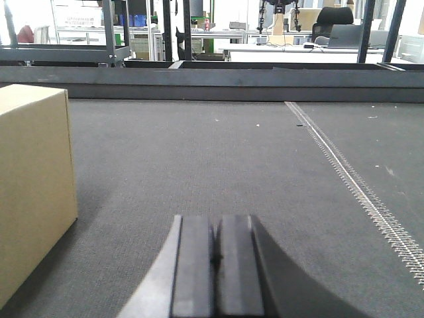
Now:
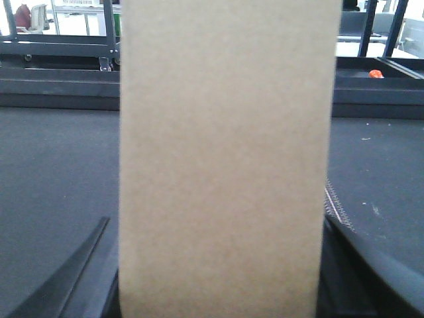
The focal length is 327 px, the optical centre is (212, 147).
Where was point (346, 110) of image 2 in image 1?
[350, 96]
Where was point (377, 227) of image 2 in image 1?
[393, 185]
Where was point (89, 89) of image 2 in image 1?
[86, 76]
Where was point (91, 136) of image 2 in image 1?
[85, 117]
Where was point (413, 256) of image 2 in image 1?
out of view
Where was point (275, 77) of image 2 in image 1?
out of view
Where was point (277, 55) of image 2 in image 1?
out of view
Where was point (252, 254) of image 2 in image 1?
out of view
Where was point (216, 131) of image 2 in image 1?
out of view
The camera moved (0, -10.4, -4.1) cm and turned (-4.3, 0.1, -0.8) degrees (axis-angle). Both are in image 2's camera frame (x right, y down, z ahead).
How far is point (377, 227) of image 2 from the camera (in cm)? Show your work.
Same point in image 1: (393, 185)
Lens distortion: small
Corrected for the turn = (393, 185) rotated by (4.3, -0.1, 0.8) degrees = (391, 163)
Disparity in y = 163 - 227 = -64 px
Pixels from centre = 163 - 147 = 16 px
Depth = (focal length * move down - pixels from centre * move ahead) / disparity = (327 * (-10.4) - 16 * (-4.1)) / (-64) = (-3400.8 - (-65.6)) / (-64) = -3335.2 / (-64) = 52.1 cm
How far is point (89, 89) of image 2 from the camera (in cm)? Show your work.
Same point in image 1: (86, 76)
Lens distortion: small
Corrected for the turn = (86, 76) rotated by (4.3, -0.1, 0.8) degrees = (84, 48)
Disparity in y = 48 - 89 = -41 px
Pixels from centre = 48 - 147 = -99 px
Depth = (focal length * move down - pixels from centre * move ahead) / disparity = (327 * (-10.4) - (-99) * (-4.1)) / (-41) = (-3400.8 - 405.9) / (-41) = -3806.7 / (-41) = 92.8 cm
